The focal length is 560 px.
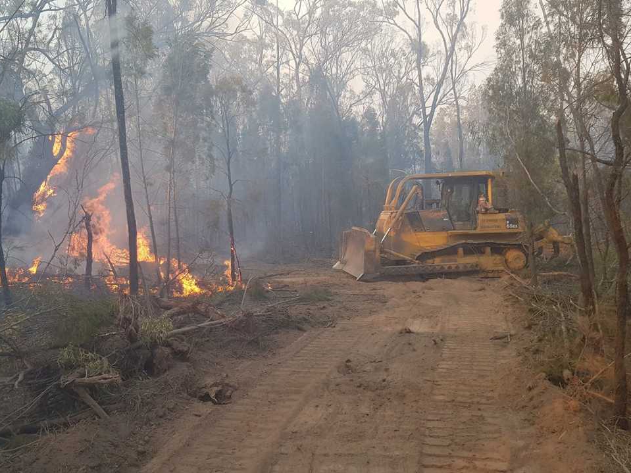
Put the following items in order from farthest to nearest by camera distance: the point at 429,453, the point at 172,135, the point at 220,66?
the point at 220,66, the point at 172,135, the point at 429,453

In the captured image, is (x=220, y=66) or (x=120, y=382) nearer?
(x=120, y=382)

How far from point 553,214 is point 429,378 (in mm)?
5754

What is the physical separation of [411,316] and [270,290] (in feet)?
14.6

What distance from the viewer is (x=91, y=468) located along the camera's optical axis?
4.97 m

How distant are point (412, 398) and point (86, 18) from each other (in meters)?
24.2

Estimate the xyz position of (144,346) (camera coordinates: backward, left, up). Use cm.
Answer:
(-736, 227, -146)

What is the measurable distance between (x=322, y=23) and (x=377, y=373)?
36819 millimetres

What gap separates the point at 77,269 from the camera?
1976 cm

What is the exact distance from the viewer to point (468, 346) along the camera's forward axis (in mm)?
8942

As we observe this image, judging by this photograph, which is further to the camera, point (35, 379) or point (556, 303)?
point (556, 303)

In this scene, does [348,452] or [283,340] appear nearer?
[348,452]

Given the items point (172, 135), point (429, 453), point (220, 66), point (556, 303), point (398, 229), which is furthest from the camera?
point (220, 66)

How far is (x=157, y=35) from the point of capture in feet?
95.7

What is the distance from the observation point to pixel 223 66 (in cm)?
4570

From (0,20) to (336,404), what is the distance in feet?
60.9

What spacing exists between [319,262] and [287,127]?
1465cm

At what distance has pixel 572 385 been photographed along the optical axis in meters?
6.11

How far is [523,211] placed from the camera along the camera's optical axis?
12.0 m

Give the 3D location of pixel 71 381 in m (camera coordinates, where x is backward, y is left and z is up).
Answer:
(-5.95, 2.64, -1.56)

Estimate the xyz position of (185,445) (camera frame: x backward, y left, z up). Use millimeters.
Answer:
(-5566, 1301, -2092)

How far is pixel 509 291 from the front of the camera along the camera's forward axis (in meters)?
13.2

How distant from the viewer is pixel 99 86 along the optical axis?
971 inches
